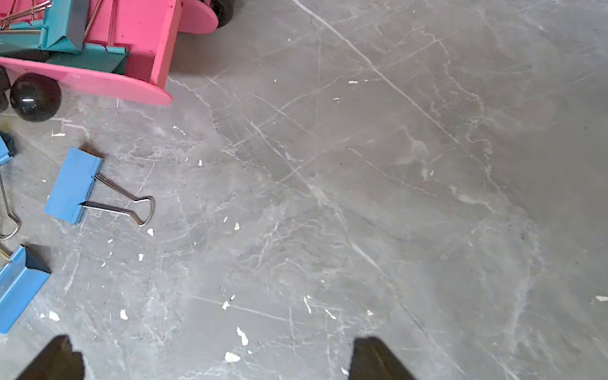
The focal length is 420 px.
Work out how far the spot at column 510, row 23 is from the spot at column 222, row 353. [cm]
~29.9 centimeters

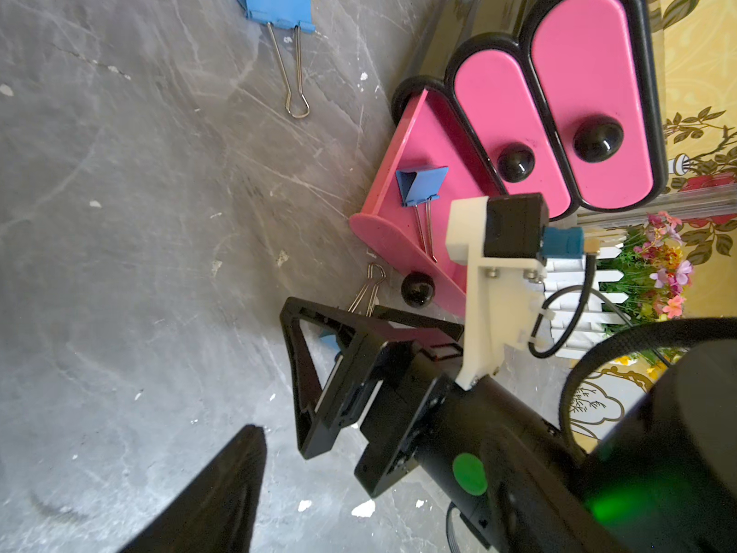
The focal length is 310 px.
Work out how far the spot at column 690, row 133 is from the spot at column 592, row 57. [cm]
~55.9 centimeters

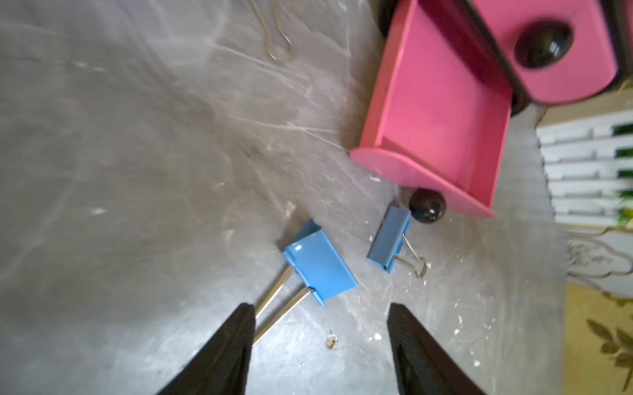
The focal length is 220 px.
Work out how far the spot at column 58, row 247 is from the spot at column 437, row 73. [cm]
~30.3 centimeters

